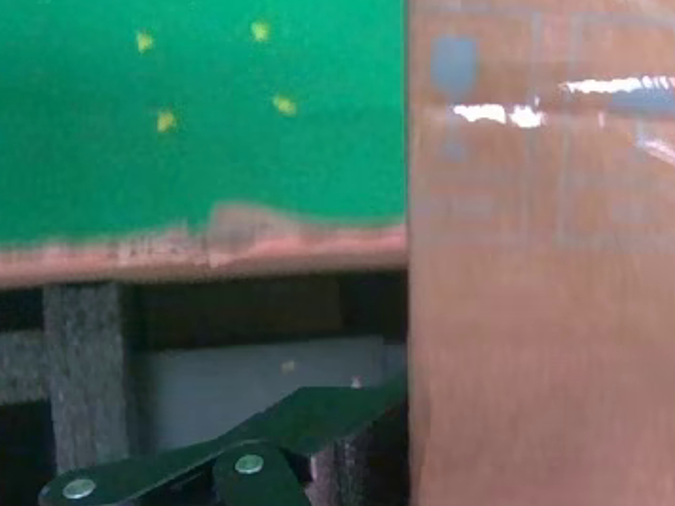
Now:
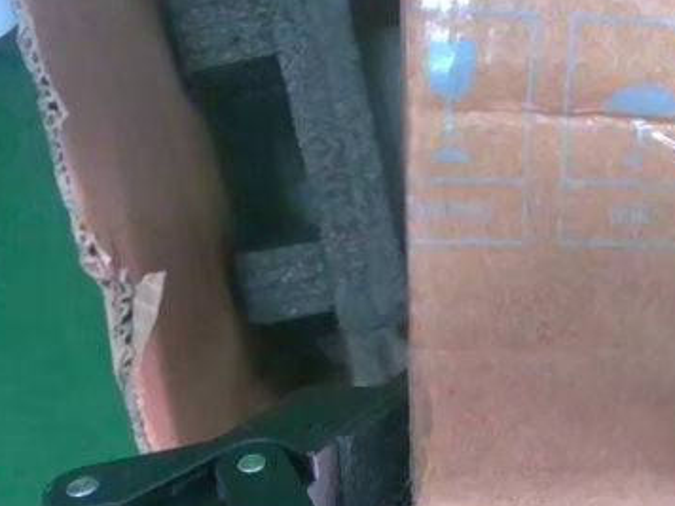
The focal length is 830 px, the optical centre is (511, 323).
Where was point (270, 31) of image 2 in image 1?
[46, 379]
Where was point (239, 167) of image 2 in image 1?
[0, 477]
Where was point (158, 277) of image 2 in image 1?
out of view
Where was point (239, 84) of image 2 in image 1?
[12, 411]
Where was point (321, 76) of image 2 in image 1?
[88, 421]
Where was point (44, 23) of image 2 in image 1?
out of view
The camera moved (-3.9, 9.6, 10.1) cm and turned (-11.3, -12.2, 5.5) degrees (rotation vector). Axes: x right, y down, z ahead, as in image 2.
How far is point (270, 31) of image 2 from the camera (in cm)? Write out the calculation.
Match in image 1: (46, 379)
Lens distortion: small
With the camera's turn undone = (46, 379) rotated by (11.3, 12.2, -5.5) degrees = (255, 249)
Disparity in y = 249 - 31 = 218 px
Pixels from centre = 249 - 323 = -74 px
Depth = (focal length × move down - pixels from centre × move ahead) / disparity = (830 × 9.6 - (-74) × 10.1) / 218 = (7968 - (-747.4)) / 218 = 8715.4 / 218 = 40.0 cm
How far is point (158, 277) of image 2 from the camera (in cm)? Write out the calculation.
Match in image 1: out of view, so can't triangulate
Depth ≈ 28.3 cm
